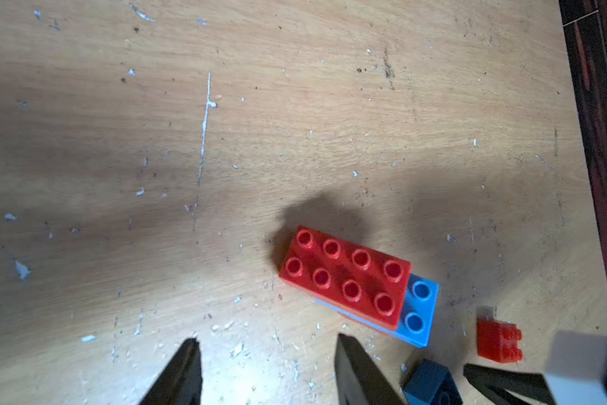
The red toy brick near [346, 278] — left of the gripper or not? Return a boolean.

False

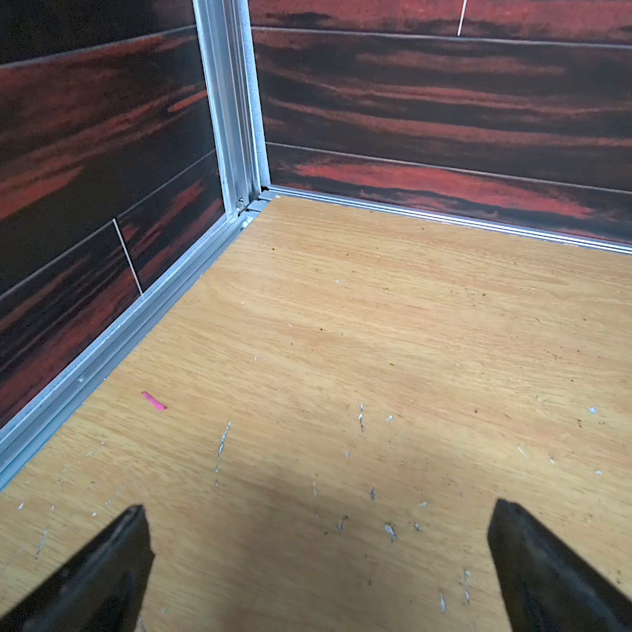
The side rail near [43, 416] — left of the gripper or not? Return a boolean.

True

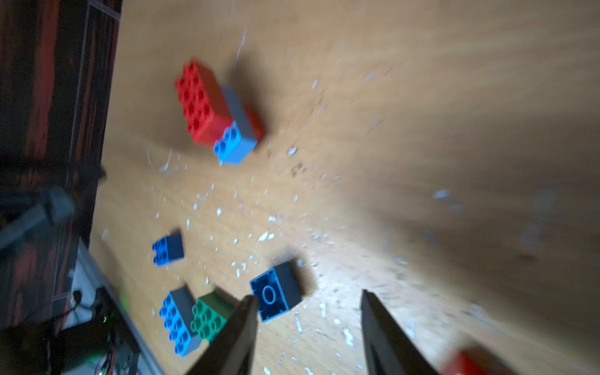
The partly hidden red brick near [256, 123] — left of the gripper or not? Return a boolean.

True

